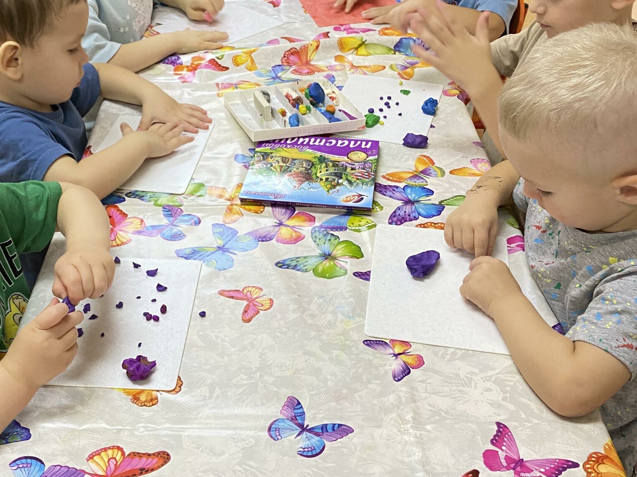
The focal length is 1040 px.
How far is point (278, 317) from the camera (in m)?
1.115
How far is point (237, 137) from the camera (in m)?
1.420
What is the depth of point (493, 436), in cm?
98.9
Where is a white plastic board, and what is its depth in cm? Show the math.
Position in the image: (436, 292)
Endpoints: (371, 279), (554, 317)
Apparent size = sqrt((554 - 371)^2 + (317 - 279)^2) = 187 px
True size: about 20.3 cm
Distance = focal length * true size / apparent size = 1040 * 20.3 / 187 = 112.9 cm
